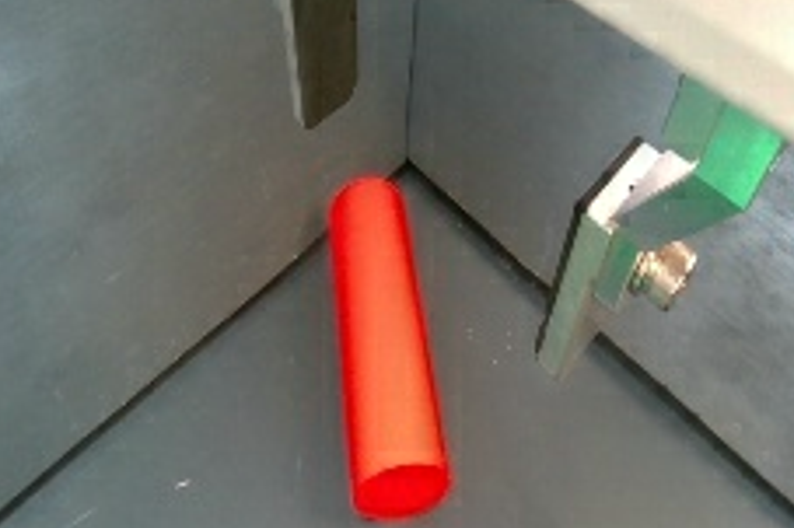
How far is the glossy red peg from me, looking through this camera? Answer in a sentence. -> That's 28.4 centimeters.
Does the glossy red peg measure wider than 11 centimeters across? -> no
